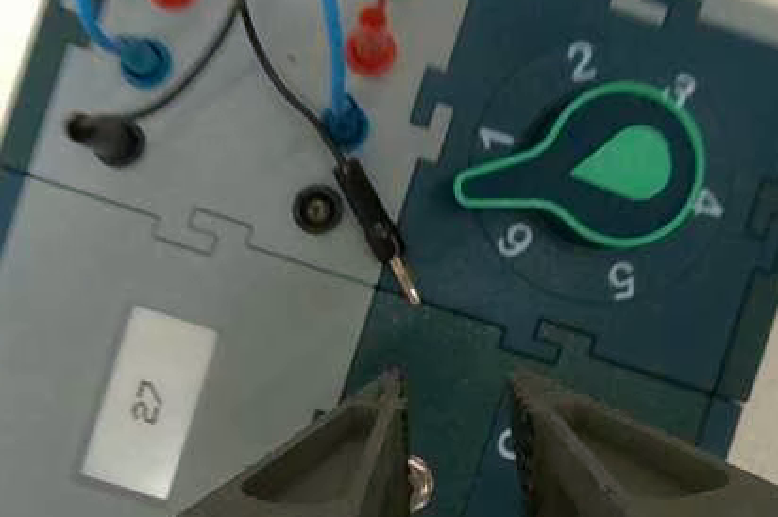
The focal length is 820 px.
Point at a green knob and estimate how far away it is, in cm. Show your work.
Location: (608, 166)
Endpoints: (566, 224), (607, 83)
Apparent size = sqrt((607 - 566)**2 + (224 - 83)**2) = 147 px
Real size ~ 3.7 cm
Depth = focal length * real size / apparent size = 820 * 3.7 / 147 = 20.6 cm
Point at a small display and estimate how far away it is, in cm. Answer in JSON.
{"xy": [150, 402], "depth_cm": 22.4}
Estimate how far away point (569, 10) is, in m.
0.226
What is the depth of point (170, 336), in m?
0.224
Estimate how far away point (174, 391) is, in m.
0.224
